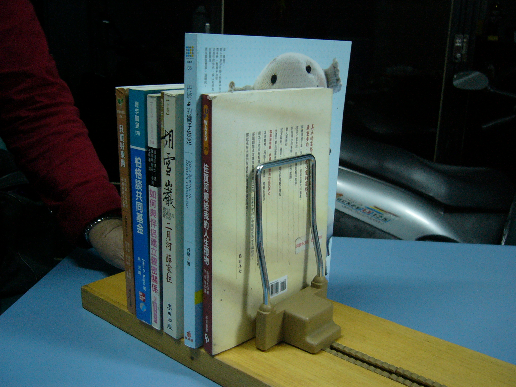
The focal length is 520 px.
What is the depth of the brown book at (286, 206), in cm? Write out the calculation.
Endpoints: (253, 90), (253, 337)
True span: about 21.6 cm
Span in pixels = 337 - 90 = 247 px
Distance from the camera = focal length * true span / span in pixels = 520 * 21.6 / 247 = 45.5 cm
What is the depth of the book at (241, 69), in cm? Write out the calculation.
Endpoints: (198, 33), (198, 346)
True span: about 28.3 cm
Span in pixels = 346 - 33 = 313 px
Distance from the camera = focal length * true span / span in pixels = 520 * 28.3 / 313 = 47.0 cm
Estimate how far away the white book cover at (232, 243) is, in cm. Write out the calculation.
Endpoints: (252, 91), (252, 336)
True span: about 21.5 cm
Span in pixels = 336 - 91 = 245 px
Distance from the camera = focal length * true span / span in pixels = 520 * 21.5 / 245 = 45.6 cm
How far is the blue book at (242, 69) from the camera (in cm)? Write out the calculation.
Endpoints: (201, 33), (197, 348)
True span: about 28.5 cm
Span in pixels = sqrt((201 - 197)^2 + (348 - 33)^2) = 315 px
Distance from the camera = focal length * true span / span in pixels = 520 * 28.5 / 315 = 47.0 cm
